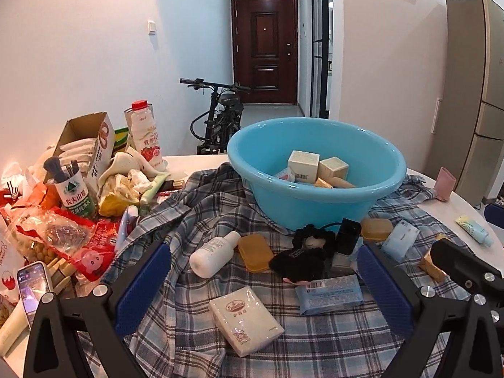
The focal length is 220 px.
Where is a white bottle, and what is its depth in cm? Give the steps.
Pixel: (212, 255)
Edge pixels: (206, 242), (226, 264)
Size in the image = sqrt((226 - 206)^2 + (264 - 242)^2) = 30 px
Physical size ≈ 3.9 cm
Depth = focal length * physical size / size in the image = 220 * 3.9 / 30 = 28.6 cm
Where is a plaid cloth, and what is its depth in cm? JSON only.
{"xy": [299, 352], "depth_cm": 18.6}
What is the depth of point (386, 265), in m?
0.083
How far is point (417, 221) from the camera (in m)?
0.350
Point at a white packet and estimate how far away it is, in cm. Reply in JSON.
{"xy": [246, 321], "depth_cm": 20.3}
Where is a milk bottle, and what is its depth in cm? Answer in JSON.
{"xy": [144, 140], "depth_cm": 46.2}
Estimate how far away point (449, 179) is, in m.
0.378
